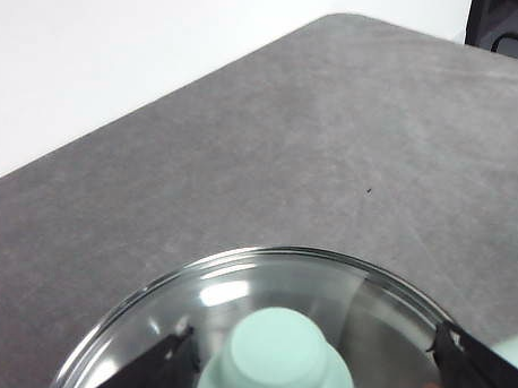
[INFO] the lid near (378,320) horizontal side vs hand: right
[INFO] remaining stroke from fingertips to the lid near (378,320) (mm): 78
